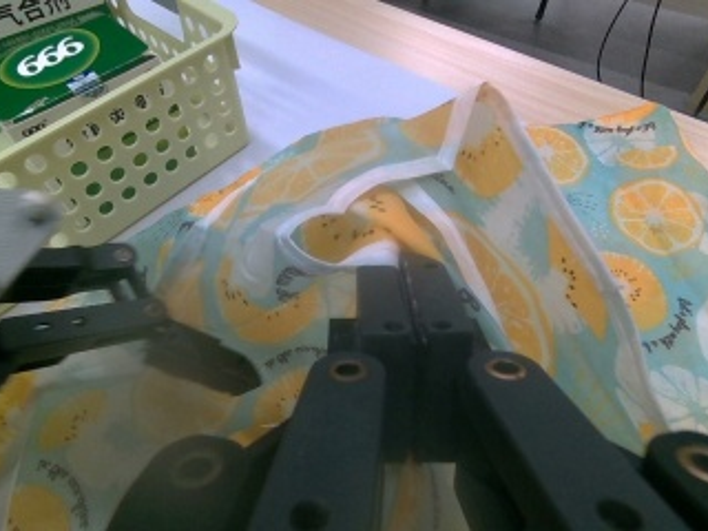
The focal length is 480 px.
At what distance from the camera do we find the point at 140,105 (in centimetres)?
24.5

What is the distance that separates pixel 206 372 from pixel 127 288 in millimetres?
40

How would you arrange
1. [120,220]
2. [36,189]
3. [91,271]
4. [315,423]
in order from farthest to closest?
[120,220]
[36,189]
[91,271]
[315,423]

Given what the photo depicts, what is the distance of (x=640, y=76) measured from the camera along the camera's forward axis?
1307mm

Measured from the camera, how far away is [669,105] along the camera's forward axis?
4.060ft

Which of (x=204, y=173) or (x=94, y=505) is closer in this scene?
(x=94, y=505)

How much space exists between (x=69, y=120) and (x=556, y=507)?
0.795 feet

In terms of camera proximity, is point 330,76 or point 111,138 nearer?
point 111,138

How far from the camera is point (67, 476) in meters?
0.191

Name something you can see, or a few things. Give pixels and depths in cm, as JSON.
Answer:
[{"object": "yellow basket", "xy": [160, 133], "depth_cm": 26.0}, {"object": "green box", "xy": [27, 58], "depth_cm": 25.4}]

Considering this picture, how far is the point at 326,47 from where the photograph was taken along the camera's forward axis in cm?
38.5

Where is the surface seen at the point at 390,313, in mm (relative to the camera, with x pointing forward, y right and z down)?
(87, 7, 9)

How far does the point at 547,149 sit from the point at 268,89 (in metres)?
0.202

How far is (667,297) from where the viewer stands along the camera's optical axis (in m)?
0.226

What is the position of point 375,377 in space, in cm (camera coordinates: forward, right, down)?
(6.9, 0.3, 1.6)

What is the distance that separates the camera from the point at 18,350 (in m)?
0.131

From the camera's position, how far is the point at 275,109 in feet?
1.120

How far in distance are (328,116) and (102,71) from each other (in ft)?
0.467
